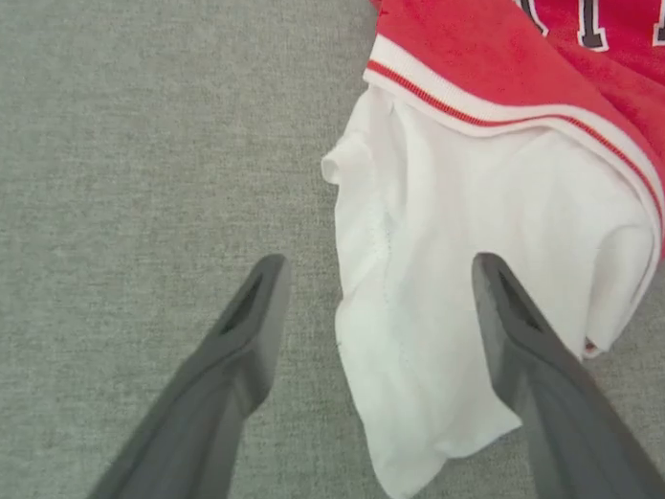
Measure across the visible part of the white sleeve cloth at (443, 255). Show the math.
Physical size ≈ 8.8 cm
Edge pixels: (335, 328), (595, 155)
Size in pixels = sqrt((595 - 335)^2 + (328 - 155)^2) = 312 px
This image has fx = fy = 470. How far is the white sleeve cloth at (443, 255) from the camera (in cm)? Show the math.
Distance = focal length * physical size / size in pixels = 470 * 8.8 / 312 = 13.3 cm
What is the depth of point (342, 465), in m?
0.13
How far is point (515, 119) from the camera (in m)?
0.15
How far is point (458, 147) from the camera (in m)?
0.15
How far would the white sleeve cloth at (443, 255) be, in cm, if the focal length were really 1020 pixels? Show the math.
Distance = focal length * physical size / size in pixels = 1020 * 8.8 / 312 = 28.8 cm
